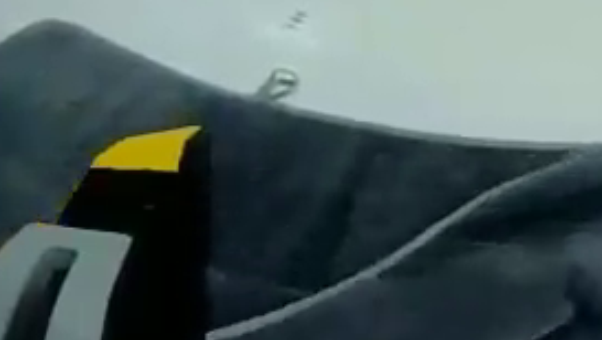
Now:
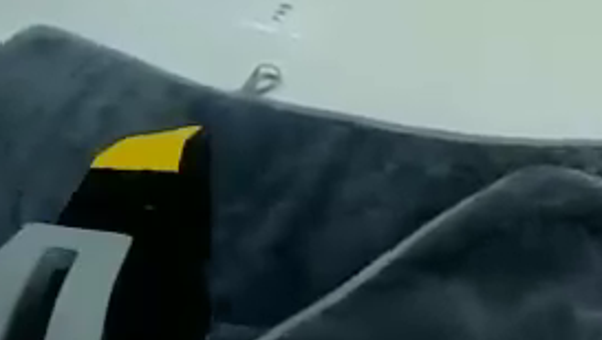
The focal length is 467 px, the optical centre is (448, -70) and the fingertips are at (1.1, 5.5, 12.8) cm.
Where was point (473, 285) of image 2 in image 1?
[480, 277]
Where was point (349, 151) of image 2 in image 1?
[364, 155]
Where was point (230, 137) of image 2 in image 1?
[243, 140]
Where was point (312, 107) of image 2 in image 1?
[327, 113]
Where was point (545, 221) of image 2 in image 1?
[556, 216]
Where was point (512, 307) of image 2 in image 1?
[521, 298]
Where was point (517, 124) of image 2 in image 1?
[527, 129]
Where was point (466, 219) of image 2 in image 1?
[477, 216]
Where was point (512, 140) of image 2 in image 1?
[523, 143]
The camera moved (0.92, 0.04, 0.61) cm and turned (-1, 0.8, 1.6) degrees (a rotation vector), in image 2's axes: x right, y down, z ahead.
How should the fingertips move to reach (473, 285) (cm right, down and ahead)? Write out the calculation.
In image 1: (480, 277)
Lens distortion: too large to triangulate
Depth ~ 20.2 cm
Right of the camera ~ 1.3 cm
Down from the camera ~ 19.5 cm
Offset = (right, down, depth) - fingertips = (1.3, 19.5, 20.2) - (1.1, 5.5, 12.8) = (0.2, 14.0, 7.4) cm
If I closed now, would that point be between the fingertips? no
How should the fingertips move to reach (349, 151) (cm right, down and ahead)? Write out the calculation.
In image 1: (364, 155)
Lens distortion: too large to triangulate
Depth ~ 29.0 cm
Right of the camera ~ -6.8 cm
Down from the camera ~ 15.1 cm
Offset = (right, down, depth) - fingertips = (-6.8, 15.1, 29.0) - (1.1, 5.5, 12.8) = (-7.9, 9.6, 16.2) cm
If I closed now, would that point be between the fingertips? no
